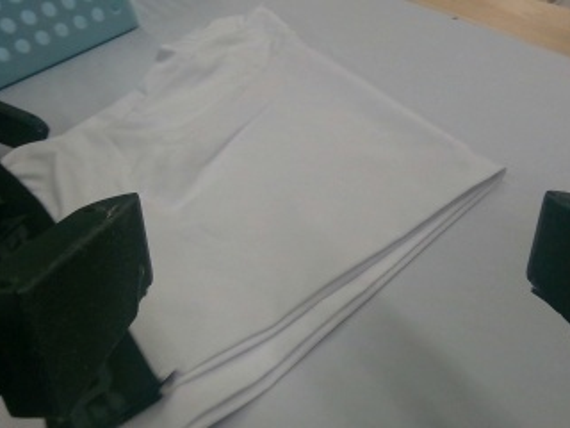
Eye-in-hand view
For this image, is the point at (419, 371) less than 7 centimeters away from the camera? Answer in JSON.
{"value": false}
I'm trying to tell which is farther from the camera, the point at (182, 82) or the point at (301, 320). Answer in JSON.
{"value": "point at (182, 82)"}
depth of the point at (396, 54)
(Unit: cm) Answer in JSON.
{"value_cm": 26.5}
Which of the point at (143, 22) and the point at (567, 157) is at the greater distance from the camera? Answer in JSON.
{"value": "point at (143, 22)"}
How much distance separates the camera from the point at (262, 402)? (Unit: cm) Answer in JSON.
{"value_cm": 14.3}
